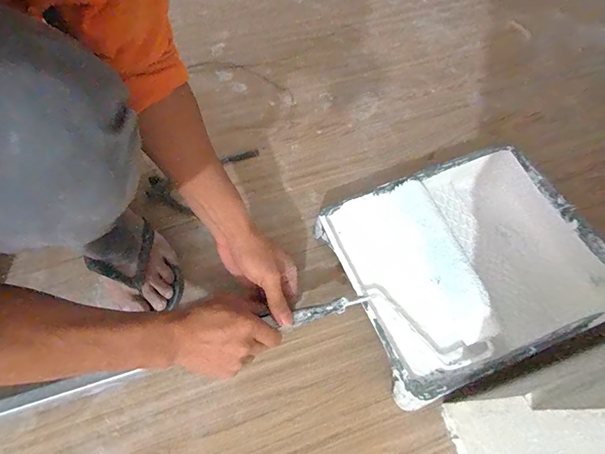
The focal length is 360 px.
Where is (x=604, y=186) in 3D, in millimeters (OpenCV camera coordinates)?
(544, -73, 690)

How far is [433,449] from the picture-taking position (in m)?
0.463

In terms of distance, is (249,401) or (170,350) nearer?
(170,350)

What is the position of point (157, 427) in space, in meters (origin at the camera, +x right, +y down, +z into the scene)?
(-0.191, 0.262, 0.458)

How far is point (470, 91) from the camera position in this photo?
77.9cm

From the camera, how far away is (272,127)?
0.711 m

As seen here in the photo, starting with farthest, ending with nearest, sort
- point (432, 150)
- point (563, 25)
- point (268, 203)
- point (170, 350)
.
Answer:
point (563, 25) > point (432, 150) > point (268, 203) > point (170, 350)

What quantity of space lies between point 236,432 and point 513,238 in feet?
1.703

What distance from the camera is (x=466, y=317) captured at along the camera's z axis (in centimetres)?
46.4

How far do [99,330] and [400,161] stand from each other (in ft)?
1.847

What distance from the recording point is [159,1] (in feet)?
1.016

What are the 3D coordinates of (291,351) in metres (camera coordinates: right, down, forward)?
(-0.017, 0.175, 0.507)

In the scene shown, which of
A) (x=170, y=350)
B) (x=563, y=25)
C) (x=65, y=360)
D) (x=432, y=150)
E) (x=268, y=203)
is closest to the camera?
(x=65, y=360)

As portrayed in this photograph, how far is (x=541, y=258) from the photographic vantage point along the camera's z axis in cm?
58.5

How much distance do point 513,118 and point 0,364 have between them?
33.85 inches

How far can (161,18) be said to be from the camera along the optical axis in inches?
12.73

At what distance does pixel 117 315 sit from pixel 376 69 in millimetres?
738

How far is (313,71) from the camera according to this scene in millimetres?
800

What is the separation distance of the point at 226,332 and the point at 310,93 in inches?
21.88

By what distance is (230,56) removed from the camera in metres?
0.818

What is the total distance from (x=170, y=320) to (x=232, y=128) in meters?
0.438

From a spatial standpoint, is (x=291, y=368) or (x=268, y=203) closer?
(x=291, y=368)

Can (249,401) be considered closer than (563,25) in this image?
Yes
